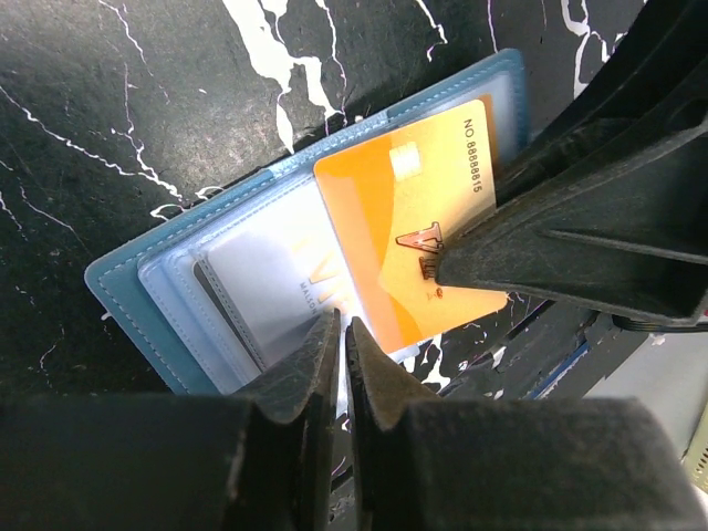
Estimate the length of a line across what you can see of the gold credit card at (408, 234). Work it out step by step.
True span ≈ 5.4 cm
Endpoints: (346, 258), (494, 203)
Span in pixels = √((494 − 346)² + (258 − 203)²) = 158 px
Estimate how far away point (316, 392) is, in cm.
8.2
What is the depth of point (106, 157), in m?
0.105
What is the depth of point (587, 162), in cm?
12.2
